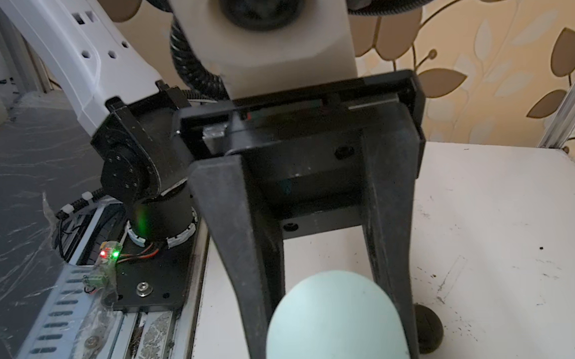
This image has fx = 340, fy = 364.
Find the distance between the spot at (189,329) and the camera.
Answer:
32.5 centimetres
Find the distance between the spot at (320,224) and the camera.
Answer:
16.8 centimetres
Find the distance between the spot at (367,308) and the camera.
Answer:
9.0 centimetres
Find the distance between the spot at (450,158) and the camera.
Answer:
59.7 centimetres
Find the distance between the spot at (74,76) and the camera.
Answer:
31.4 centimetres
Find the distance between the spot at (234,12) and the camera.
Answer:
7.6 centimetres
